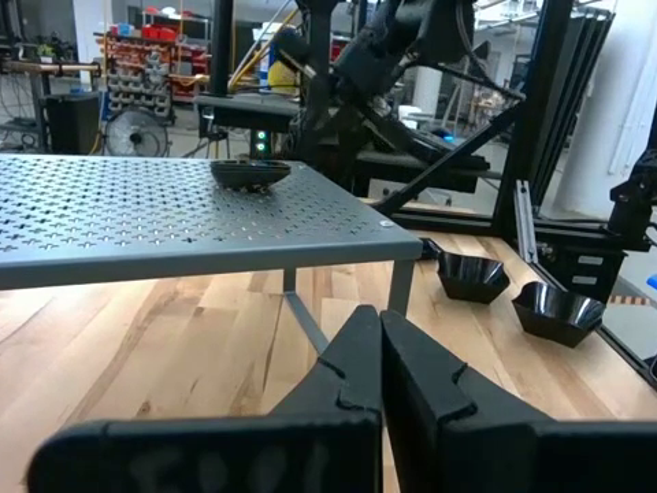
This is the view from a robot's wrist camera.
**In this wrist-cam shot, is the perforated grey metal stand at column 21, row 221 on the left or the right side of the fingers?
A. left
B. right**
A

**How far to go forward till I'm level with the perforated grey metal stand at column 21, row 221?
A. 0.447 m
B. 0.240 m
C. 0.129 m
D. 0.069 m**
C

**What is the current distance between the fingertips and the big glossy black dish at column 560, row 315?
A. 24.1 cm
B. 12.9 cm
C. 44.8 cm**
C

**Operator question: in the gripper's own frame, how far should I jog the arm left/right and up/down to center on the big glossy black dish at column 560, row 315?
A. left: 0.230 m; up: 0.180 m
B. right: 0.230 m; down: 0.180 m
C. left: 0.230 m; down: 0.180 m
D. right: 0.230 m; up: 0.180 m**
B

